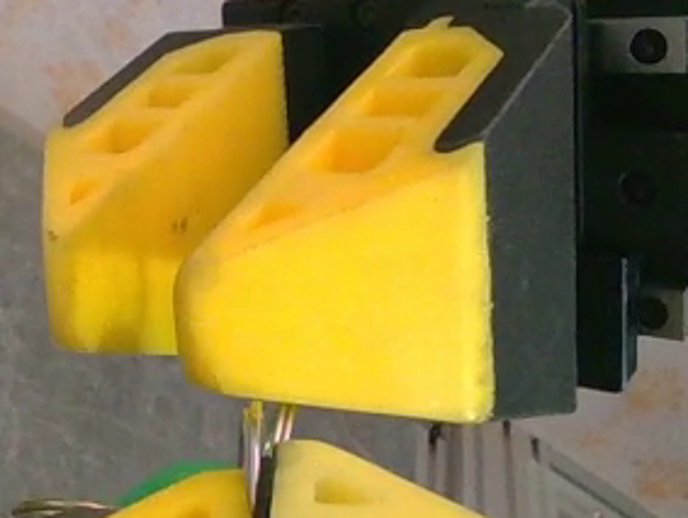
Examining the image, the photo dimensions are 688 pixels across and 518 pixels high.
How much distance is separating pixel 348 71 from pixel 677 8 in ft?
0.181

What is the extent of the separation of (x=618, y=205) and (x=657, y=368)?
65.2cm

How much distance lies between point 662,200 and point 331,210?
0.254ft

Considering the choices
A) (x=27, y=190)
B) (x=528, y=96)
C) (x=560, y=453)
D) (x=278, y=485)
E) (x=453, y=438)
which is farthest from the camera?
(x=560, y=453)

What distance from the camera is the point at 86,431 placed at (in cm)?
53.7

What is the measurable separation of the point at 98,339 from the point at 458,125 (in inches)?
1.99

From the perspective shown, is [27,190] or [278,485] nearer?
[278,485]

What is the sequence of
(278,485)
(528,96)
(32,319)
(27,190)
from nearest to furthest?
(278,485) → (528,96) → (32,319) → (27,190)

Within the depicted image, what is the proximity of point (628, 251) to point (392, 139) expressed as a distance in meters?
0.068

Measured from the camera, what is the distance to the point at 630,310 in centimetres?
16.9

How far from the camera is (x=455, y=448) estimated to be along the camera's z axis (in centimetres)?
75.8

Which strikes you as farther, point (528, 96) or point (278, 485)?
point (528, 96)

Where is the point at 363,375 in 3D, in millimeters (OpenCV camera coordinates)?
(2, 13, 110)

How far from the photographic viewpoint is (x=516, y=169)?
11.8 cm

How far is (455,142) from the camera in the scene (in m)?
0.109

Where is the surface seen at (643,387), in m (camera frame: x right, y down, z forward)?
(0.232, 0.098, 0.789)

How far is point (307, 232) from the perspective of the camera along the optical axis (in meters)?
0.104

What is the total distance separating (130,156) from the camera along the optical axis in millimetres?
126

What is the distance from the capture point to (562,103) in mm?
135

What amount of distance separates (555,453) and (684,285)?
2.248ft

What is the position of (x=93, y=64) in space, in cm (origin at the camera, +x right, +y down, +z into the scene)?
(-18.6, -14.4, 68.6)

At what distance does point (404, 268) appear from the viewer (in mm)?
107
